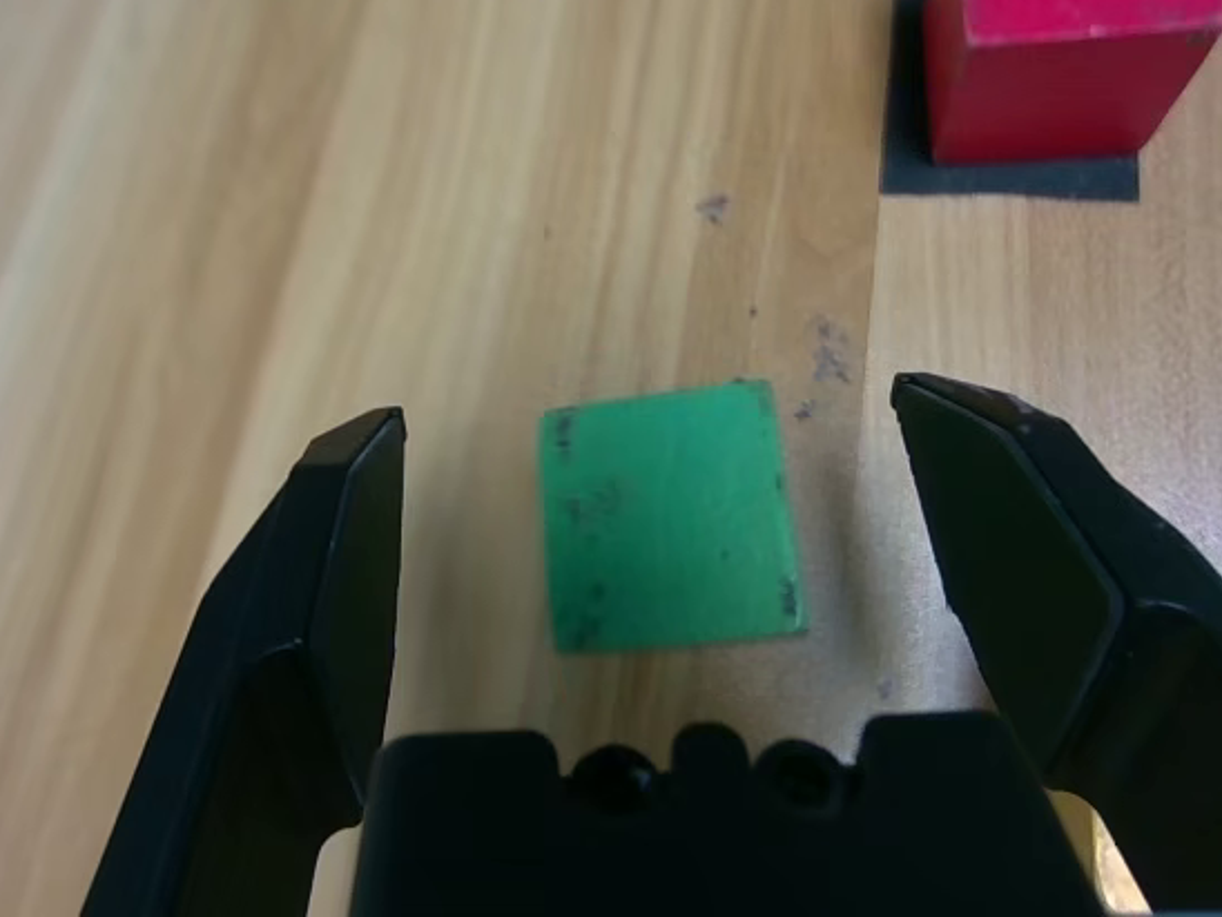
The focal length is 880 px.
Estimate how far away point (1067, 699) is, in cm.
8.1
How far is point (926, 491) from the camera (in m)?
0.113
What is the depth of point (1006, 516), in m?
0.093
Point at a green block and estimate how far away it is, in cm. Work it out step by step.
Position in the image: (665, 514)
Edge pixels: (652, 397), (681, 645)
Size in the image = √((681 - 652)² + (645 - 397)²) = 250 px
Actual size ≈ 3.9 cm
Distance = focal length · actual size / size in the image = 880 · 3.9 / 250 = 13.7 cm
